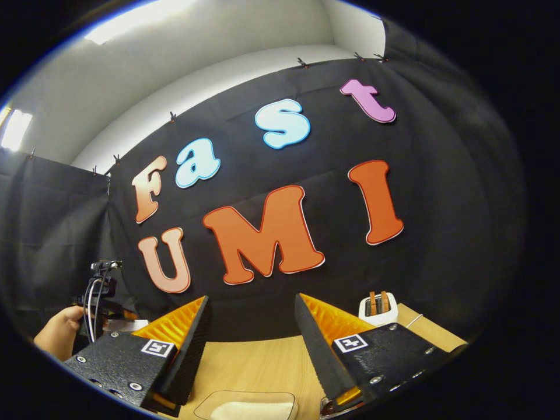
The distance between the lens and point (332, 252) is 57.1 centimeters.
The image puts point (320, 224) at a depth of 57.3 centimeters.
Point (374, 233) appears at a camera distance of 55.5 centimeters.
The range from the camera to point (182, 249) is 63.5 centimeters.
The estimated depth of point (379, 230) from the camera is 55.3 centimeters.
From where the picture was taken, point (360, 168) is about 56.1 centimeters away.
